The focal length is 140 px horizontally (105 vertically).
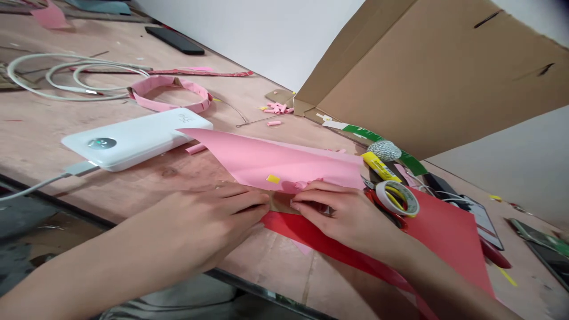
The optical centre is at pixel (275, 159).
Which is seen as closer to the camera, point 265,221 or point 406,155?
point 265,221

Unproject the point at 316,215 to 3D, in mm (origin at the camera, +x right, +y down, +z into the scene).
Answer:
(54, 97, 183)

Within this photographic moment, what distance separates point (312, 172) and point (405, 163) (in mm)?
398

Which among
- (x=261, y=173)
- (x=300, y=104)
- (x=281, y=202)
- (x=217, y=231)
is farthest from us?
(x=300, y=104)

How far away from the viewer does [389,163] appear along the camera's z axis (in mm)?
435

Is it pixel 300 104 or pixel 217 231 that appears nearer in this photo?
pixel 217 231

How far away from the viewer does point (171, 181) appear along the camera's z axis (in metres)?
0.182

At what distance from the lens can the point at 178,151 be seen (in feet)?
0.695

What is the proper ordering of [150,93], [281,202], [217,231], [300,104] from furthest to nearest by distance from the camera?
[300,104] > [150,93] > [281,202] > [217,231]

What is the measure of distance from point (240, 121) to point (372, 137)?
1.354 ft

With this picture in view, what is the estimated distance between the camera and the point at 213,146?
0.223m

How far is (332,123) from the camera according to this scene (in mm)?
394

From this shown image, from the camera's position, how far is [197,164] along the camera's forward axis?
209mm

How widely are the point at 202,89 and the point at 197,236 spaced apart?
0.334m

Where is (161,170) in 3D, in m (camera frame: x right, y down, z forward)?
(-0.153, 0.019, 0.189)

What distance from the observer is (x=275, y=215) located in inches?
7.98

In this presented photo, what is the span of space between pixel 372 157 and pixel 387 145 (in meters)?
0.057

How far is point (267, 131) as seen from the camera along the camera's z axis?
31.2 centimetres

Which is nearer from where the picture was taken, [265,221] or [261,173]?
[265,221]

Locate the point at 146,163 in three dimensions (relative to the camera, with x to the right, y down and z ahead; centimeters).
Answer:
(-17.3, 0.7, 18.9)

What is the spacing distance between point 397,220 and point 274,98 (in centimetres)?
48.2

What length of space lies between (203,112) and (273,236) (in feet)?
1.018

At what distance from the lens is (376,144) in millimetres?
377
